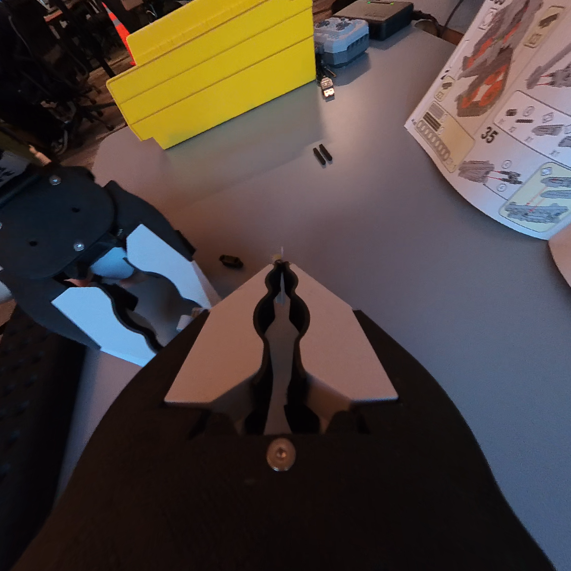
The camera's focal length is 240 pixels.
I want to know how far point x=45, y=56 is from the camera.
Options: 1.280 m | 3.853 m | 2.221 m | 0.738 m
2.221 m
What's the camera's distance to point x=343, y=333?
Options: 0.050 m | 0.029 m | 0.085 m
0.085 m
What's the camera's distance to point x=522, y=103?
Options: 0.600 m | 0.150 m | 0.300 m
0.150 m
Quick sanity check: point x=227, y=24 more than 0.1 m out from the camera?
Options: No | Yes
Yes
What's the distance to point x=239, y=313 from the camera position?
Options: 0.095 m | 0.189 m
0.095 m
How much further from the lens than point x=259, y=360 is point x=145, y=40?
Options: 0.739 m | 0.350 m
0.350 m
